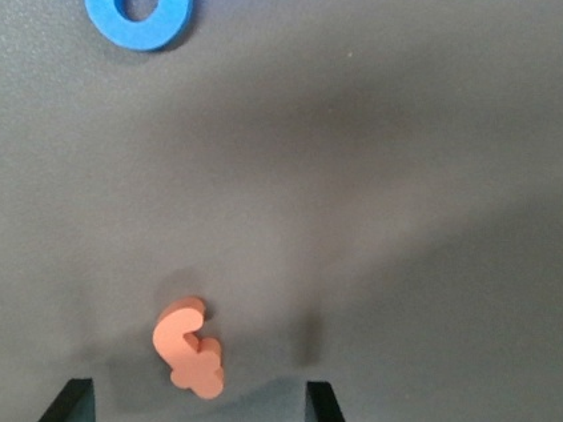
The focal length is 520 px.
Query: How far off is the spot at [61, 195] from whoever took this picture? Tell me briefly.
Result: The camera is separated from the spot at [61, 195] by 14.1cm.
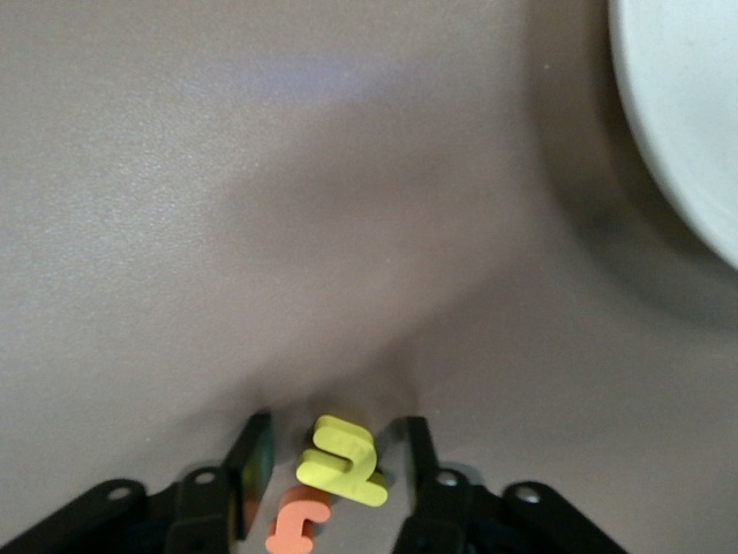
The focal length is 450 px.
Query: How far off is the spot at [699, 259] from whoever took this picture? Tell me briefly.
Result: The camera is separated from the spot at [699, 259] by 15.1cm.
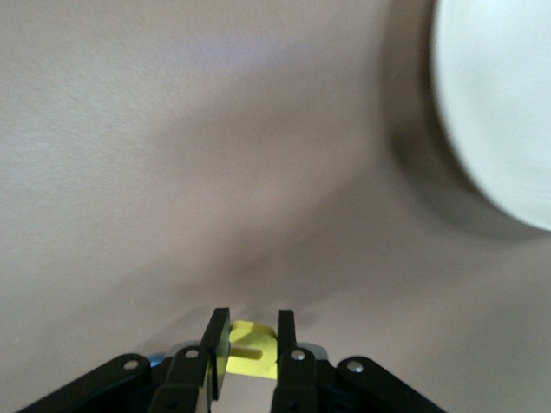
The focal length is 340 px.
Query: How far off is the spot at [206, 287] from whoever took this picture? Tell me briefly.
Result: The camera is separated from the spot at [206, 287] by 18.3cm.
